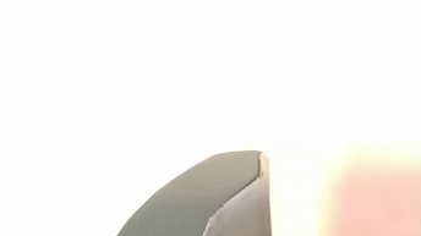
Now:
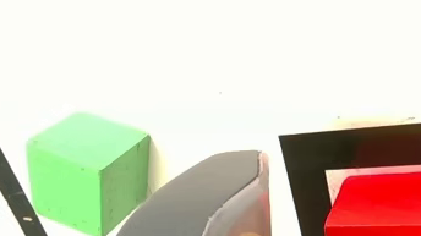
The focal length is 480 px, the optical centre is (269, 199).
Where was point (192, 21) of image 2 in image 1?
[285, 218]
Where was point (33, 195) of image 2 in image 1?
out of view
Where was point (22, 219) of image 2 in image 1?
out of view
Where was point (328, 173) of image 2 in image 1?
out of view
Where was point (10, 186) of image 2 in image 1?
out of view
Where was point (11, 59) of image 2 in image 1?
out of view
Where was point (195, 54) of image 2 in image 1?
out of view
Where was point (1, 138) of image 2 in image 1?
out of view
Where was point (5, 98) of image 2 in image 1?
out of view
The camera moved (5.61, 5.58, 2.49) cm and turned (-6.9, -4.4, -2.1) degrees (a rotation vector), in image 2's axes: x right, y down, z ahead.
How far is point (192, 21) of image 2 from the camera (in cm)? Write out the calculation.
In image 1: (285, 218)
Lens distortion: small
With the camera's turn undone = (285, 218) rotated by (6.9, 4.4, 2.1) degrees = (323, 161)
Disparity in y = 161 − 21 = 140 px
Pixels from centre = 161 − 199 = -38 px
Depth = (focal length × move down − pixels from centre × move ahead) ÷ disparity = (480 × 5.58 − (-38) × 2.49) ÷ 140 = (2678.4 − (-94.62)) ÷ 140 = 2773.02 ÷ 140 = 19.8 cm
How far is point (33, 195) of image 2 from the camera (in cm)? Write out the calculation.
In image 1: out of view, so can't triangulate
Depth by eye ≈ 22.4 cm
